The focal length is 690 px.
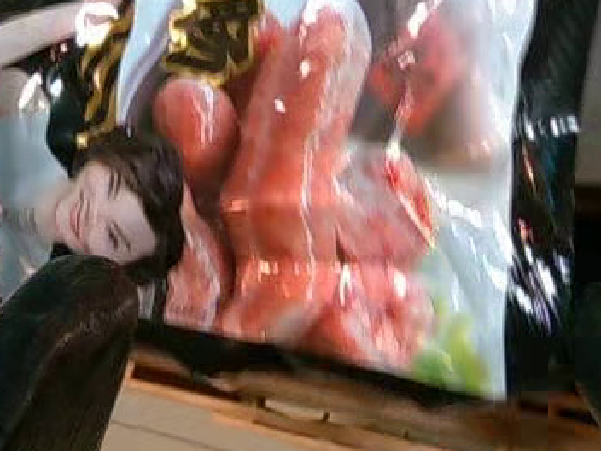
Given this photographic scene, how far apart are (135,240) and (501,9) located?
0.273 ft

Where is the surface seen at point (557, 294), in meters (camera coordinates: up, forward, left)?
(-0.010, 0.101, -0.038)

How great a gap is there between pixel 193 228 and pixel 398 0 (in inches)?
2.26

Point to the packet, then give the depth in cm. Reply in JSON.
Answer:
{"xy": [270, 120], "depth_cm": 13.0}

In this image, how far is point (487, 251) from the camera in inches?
4.11

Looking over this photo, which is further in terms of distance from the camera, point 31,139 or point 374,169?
point 31,139

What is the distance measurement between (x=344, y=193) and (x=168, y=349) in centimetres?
5.5

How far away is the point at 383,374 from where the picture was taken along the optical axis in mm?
112

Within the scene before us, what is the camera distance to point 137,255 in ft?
0.47

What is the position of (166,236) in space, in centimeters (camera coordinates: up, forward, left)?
(-0.2, 14.1, 2.7)

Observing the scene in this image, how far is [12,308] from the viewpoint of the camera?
79mm

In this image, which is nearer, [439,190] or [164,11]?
[439,190]

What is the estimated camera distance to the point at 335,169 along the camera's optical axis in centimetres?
12.1

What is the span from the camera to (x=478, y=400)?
0.10m

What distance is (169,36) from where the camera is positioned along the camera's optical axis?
14.8cm

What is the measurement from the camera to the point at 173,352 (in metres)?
0.15

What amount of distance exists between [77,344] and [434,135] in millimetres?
64
